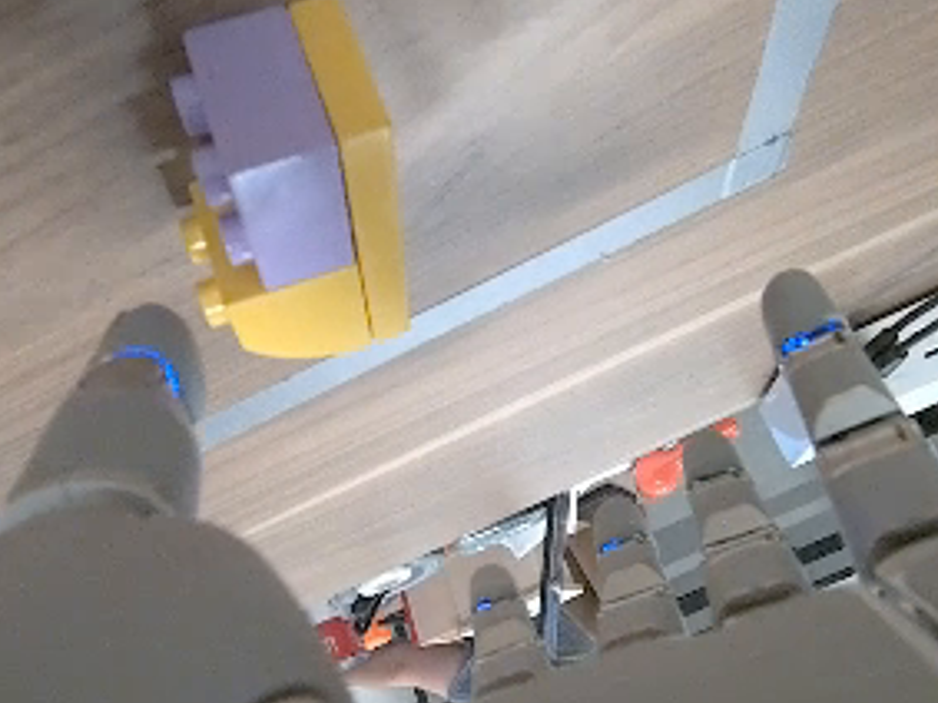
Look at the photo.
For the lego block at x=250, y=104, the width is 2.4 cm.
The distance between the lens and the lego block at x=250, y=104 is 12.4 cm.
